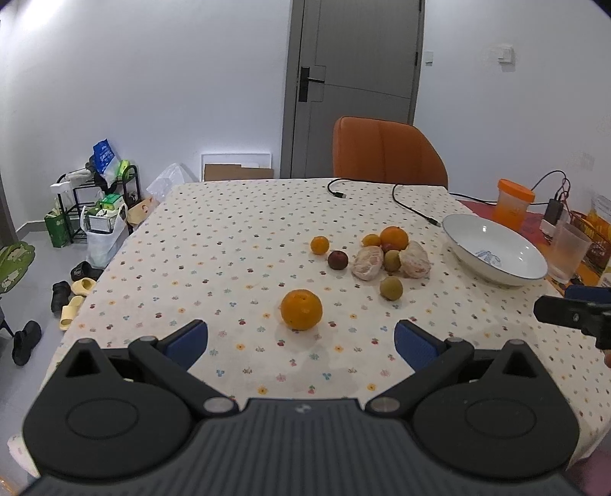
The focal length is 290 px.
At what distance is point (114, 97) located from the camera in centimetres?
136.1

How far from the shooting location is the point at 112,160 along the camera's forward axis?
1.483 metres

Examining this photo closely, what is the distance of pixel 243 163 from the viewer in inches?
68.25

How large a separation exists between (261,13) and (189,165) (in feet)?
3.638

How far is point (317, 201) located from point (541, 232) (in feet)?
2.090

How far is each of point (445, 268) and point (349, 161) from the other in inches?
17.47

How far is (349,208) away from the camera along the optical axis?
524mm

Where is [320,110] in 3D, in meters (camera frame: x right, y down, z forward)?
(0.112, -0.915, 1.635)

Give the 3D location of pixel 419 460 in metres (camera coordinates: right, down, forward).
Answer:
(0.022, 0.039, 0.040)

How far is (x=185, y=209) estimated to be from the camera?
484 millimetres

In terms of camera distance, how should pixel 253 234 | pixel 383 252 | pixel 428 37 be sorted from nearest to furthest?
1. pixel 383 252
2. pixel 253 234
3. pixel 428 37

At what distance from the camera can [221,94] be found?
150.8 cm

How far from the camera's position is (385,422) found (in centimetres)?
5.3

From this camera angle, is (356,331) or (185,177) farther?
(185,177)

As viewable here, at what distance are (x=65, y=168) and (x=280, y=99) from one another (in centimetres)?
168.3

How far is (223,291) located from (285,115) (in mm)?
1600

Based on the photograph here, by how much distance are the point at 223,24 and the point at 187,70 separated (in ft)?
1.209

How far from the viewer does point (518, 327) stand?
27.4cm

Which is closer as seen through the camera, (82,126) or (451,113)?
(451,113)

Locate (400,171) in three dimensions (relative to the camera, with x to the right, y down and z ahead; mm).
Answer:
(322, -275, 871)

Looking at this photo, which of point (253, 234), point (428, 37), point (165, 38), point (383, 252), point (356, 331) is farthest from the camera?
point (428, 37)

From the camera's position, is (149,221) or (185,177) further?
(185,177)

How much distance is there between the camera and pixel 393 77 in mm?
1548
